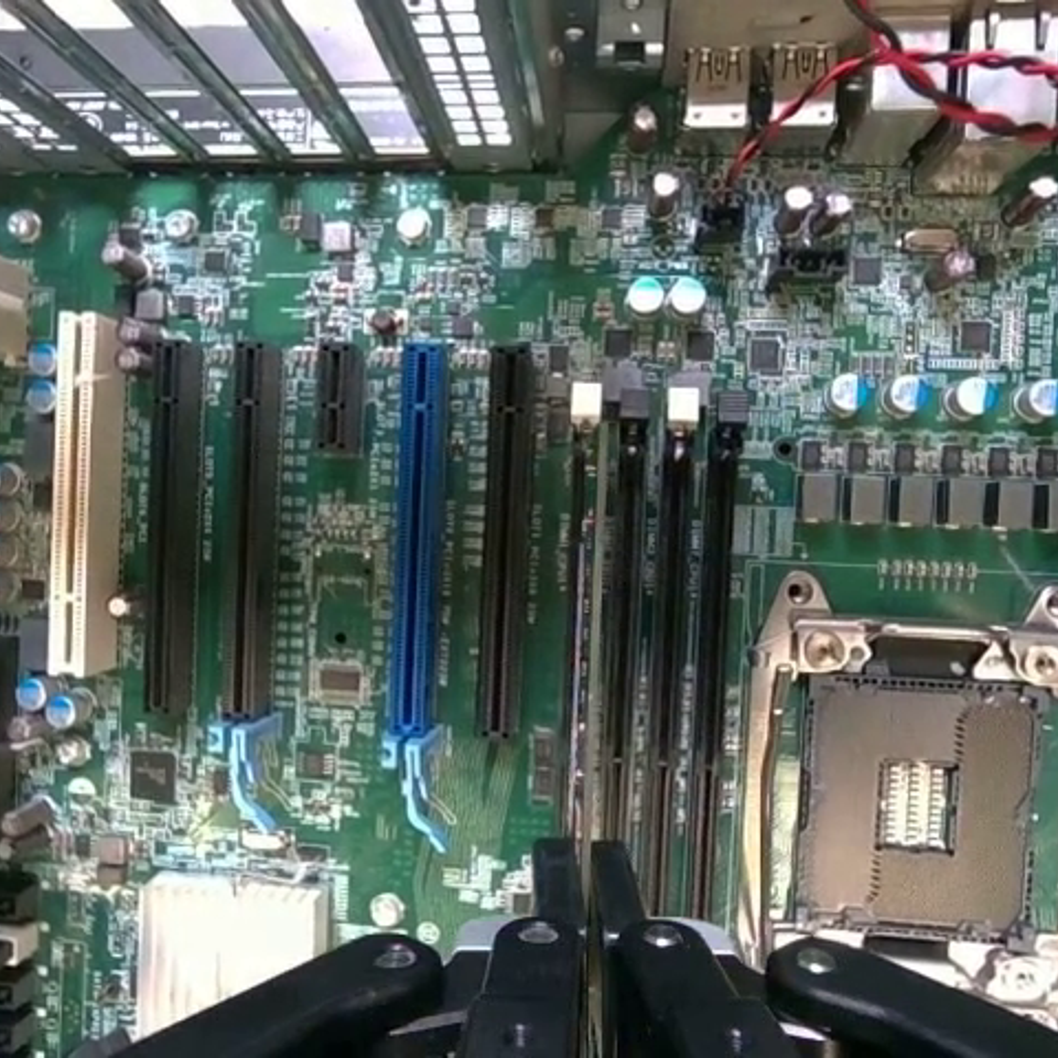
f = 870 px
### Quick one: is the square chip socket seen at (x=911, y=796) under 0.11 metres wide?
yes

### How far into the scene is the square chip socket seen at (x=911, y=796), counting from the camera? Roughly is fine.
20 centimetres

